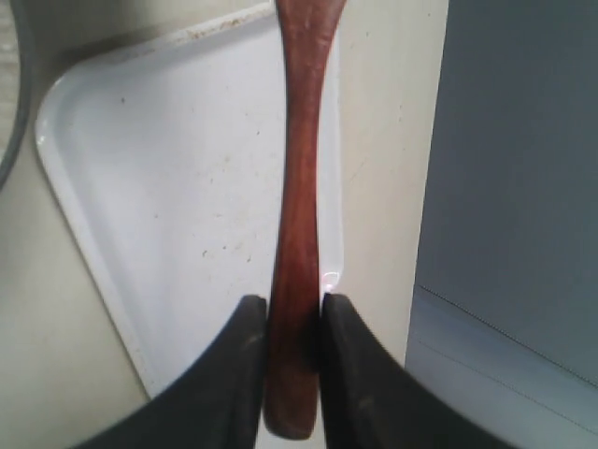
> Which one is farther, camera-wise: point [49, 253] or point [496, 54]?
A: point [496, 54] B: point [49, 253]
A
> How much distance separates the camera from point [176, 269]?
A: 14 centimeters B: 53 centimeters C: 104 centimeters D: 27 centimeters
D
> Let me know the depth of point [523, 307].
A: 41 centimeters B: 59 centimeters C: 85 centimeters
C
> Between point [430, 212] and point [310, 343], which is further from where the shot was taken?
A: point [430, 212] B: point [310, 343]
A
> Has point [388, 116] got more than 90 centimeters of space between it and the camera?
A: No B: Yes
A
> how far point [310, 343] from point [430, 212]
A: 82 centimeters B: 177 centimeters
A
